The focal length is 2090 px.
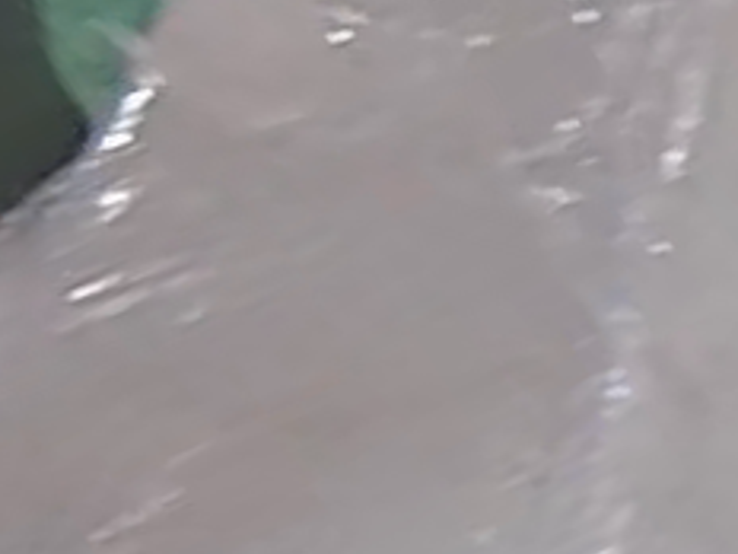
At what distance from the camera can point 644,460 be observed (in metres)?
0.81

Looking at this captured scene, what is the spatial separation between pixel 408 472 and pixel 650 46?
8.80 inches

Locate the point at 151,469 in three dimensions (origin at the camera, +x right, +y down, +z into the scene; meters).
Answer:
(-0.086, 0.076, 0.830)

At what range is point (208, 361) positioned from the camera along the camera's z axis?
2.800 feet

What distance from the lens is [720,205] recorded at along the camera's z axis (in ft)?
2.85

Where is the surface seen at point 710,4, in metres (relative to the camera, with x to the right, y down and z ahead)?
(0.151, -0.120, 0.917)

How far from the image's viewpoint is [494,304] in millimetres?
854

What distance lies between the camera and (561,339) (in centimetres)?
84.4

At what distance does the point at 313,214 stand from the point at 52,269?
0.11m

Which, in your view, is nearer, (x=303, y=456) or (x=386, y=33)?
(x=303, y=456)

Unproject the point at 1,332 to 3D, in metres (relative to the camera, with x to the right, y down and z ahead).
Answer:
(-0.151, 0.023, 0.866)

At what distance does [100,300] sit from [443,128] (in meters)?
0.17

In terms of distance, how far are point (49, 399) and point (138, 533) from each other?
7.2 centimetres

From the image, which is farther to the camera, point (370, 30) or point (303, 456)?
point (370, 30)

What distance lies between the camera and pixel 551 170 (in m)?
0.88

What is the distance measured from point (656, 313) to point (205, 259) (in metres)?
0.19

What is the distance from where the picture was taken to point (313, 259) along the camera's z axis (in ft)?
2.88

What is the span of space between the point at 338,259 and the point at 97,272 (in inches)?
3.98

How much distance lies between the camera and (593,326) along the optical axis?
845 millimetres

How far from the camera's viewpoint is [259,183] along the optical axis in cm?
90.8
